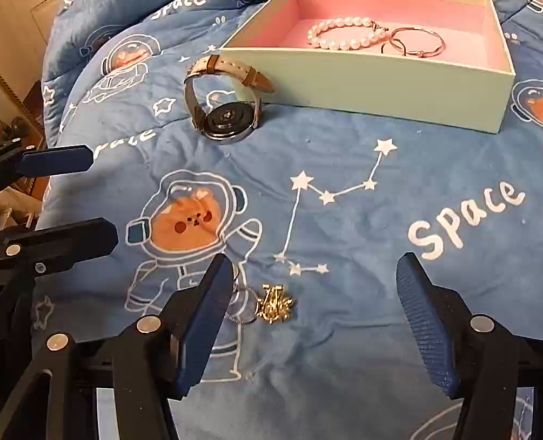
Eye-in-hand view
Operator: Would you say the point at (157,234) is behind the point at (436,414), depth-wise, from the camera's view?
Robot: yes
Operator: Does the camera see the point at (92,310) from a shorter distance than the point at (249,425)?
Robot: no
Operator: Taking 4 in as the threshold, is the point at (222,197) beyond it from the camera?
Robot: yes
